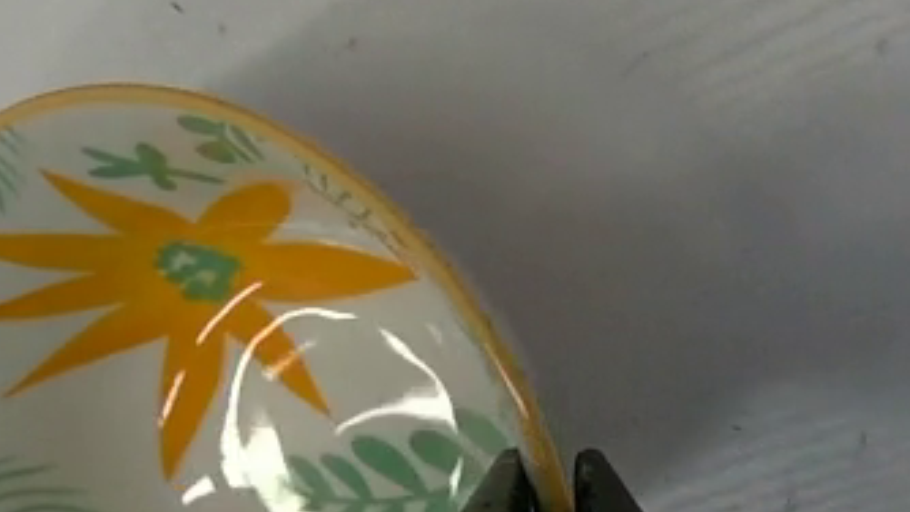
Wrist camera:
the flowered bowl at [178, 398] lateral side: left
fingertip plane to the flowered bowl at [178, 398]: 2.9 cm
